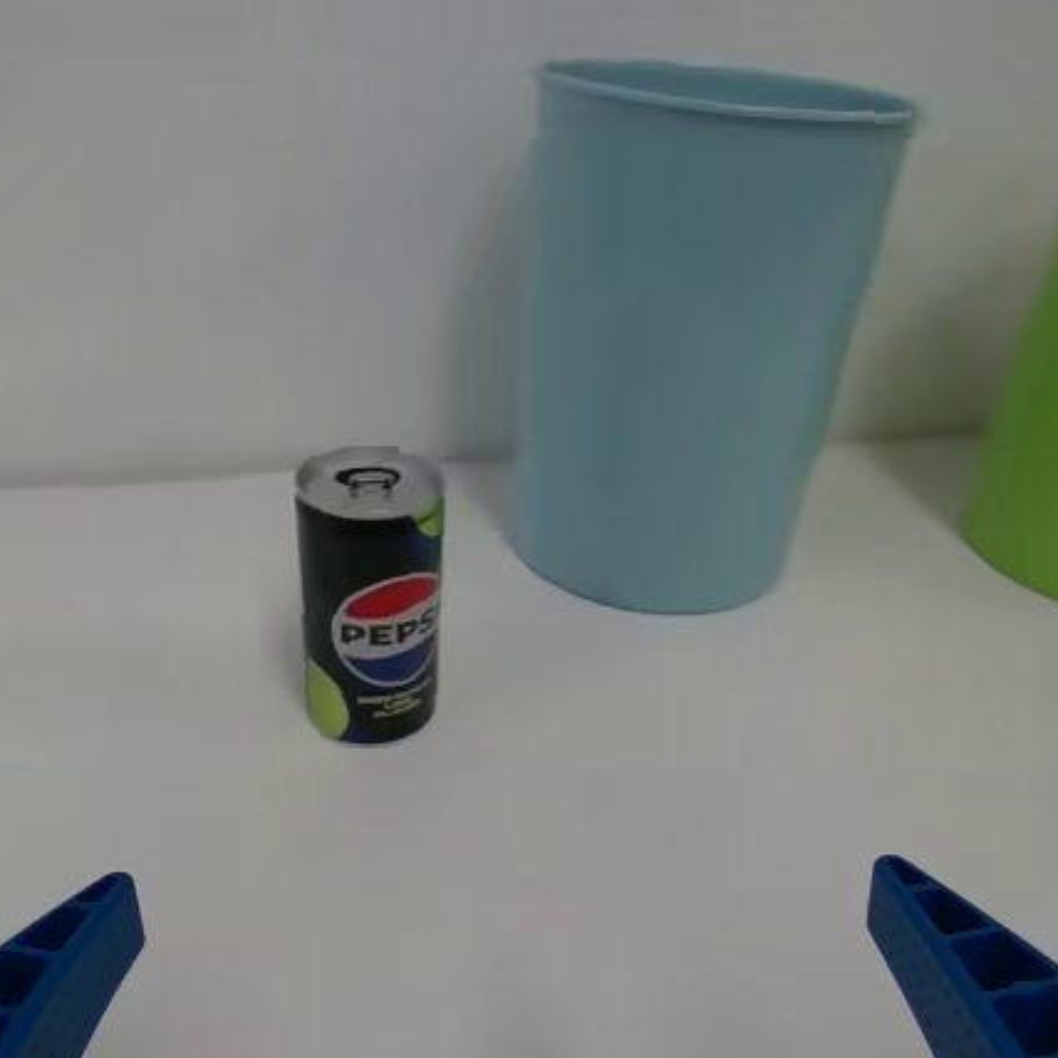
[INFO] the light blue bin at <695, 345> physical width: 14.5 cm
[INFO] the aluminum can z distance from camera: 33.7 cm
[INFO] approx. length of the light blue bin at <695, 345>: 26.5 cm
